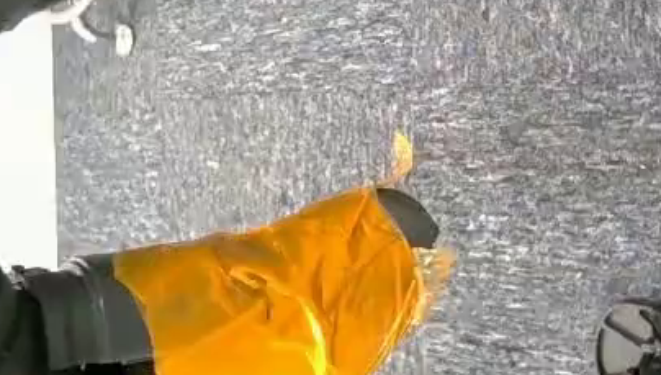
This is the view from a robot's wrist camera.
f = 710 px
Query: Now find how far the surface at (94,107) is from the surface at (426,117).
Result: Approximately 67.7 cm
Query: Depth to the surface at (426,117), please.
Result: Approximately 74.7 cm
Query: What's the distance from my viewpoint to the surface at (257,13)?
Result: Approximately 91.7 cm
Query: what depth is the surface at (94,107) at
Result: Approximately 121.5 cm
